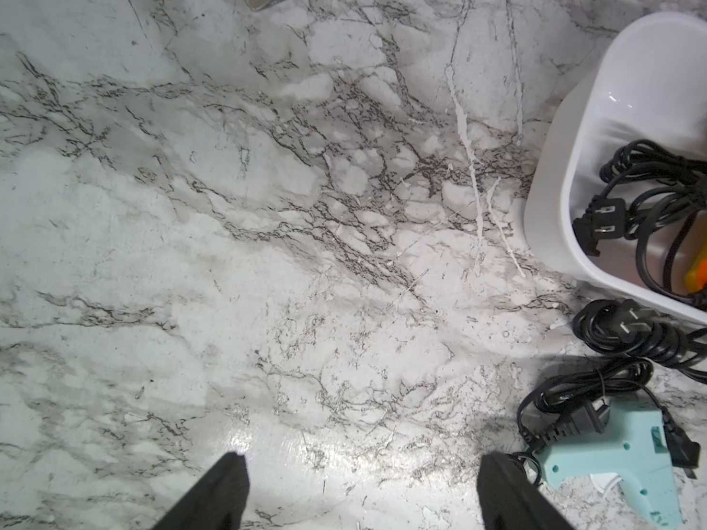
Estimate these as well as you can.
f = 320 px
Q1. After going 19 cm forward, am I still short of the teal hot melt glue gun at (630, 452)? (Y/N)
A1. N

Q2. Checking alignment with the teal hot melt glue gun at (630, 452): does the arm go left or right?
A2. Right

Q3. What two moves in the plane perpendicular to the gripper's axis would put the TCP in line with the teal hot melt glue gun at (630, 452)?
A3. Right 21.0 cm, then down 13.1 cm

